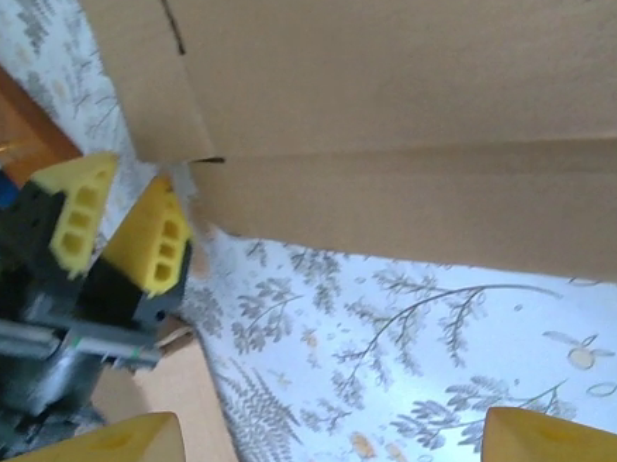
**Question:** The spot at pixel (x=534, y=185) further away than the spot at pixel (x=471, y=319)?
(1) No
(2) Yes
**Answer:** 1

**Question:** Report the depth value at the spot at pixel (x=203, y=233).
(1) 187 mm
(2) 339 mm
**Answer:** 2

**Question:** What's the spatial distance between the spot at pixel (x=471, y=319) and the spot at pixel (x=552, y=219)?
(1) 59 mm
(2) 35 mm
(3) 21 mm
**Answer:** 1

**Question:** Going by depth from the camera, is the spot at pixel (x=200, y=450) the nearer one relative to the spot at pixel (x=392, y=333)?
(1) No
(2) Yes
**Answer:** 1

